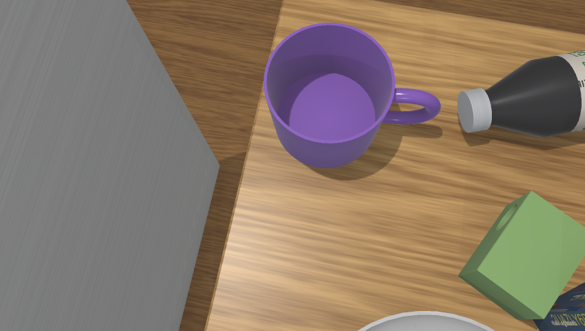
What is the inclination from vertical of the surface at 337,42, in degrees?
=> Approximately 3°
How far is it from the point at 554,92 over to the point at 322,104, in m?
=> Approximately 0.162 m
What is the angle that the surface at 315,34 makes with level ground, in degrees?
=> Approximately 87°
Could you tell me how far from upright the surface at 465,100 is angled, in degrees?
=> Approximately 1°
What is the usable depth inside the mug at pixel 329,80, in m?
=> Approximately 0.066 m
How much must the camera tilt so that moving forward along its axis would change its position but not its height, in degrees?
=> Approximately 74°
